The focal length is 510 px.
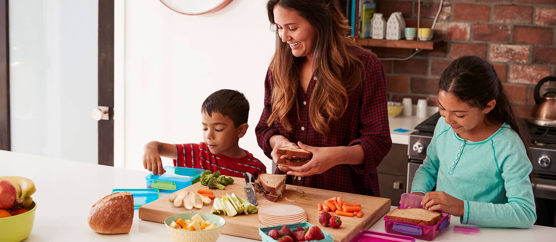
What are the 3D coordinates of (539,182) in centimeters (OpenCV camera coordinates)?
(127, 30, 249)

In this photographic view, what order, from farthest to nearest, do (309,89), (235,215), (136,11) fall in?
(136,11)
(309,89)
(235,215)

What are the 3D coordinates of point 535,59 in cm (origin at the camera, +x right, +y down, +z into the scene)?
(154, -37, 306)

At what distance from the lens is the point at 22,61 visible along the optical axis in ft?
10.9

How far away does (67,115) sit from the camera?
10.9ft

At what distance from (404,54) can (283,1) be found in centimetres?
184

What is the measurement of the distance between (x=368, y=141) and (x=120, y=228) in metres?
0.84

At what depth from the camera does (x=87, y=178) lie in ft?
6.35

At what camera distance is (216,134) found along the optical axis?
2057 millimetres

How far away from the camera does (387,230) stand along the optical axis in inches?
56.3

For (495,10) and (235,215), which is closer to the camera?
(235,215)

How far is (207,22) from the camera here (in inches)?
108

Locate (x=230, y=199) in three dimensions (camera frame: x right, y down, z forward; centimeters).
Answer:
(-14, 23, 149)

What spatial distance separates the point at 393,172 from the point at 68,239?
1.91 m

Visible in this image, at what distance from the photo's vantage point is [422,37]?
3.10m

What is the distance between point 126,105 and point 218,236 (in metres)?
1.94

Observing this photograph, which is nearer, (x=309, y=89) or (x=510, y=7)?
(x=309, y=89)

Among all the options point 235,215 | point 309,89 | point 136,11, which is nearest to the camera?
point 235,215

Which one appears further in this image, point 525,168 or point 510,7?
point 510,7

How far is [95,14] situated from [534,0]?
260 cm

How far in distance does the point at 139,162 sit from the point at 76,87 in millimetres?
657

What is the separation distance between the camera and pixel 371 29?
324 cm

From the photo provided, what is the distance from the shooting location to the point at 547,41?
3.02 m
